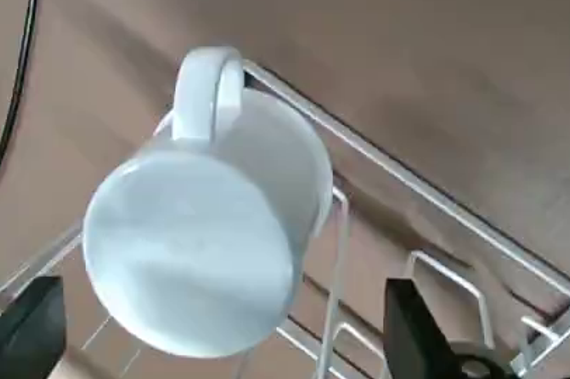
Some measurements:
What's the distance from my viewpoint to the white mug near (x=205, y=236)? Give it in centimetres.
15.3 centimetres
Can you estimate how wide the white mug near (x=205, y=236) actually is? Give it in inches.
2.3 inches
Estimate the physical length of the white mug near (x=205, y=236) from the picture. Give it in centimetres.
9.7 centimetres
